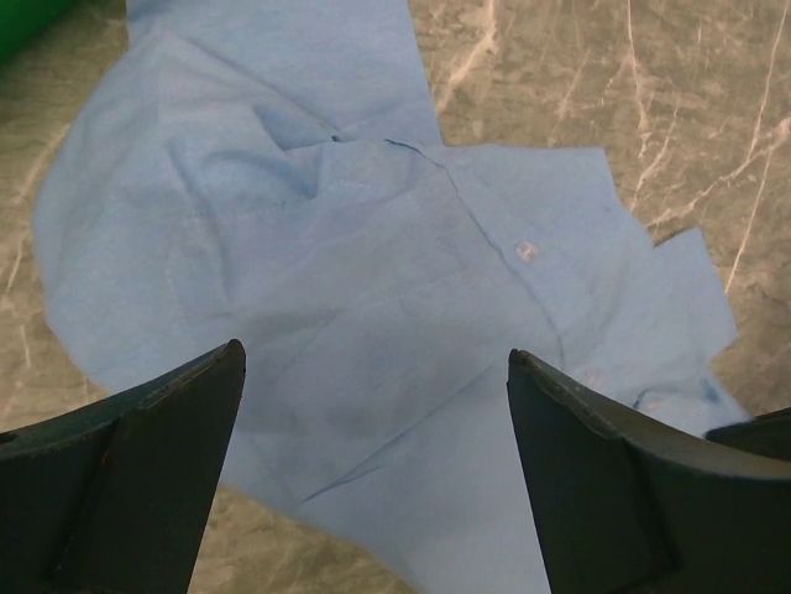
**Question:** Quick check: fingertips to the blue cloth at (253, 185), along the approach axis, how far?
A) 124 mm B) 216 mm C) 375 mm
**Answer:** A

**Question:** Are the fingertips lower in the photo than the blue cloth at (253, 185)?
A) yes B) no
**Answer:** A

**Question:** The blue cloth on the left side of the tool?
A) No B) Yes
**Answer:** B

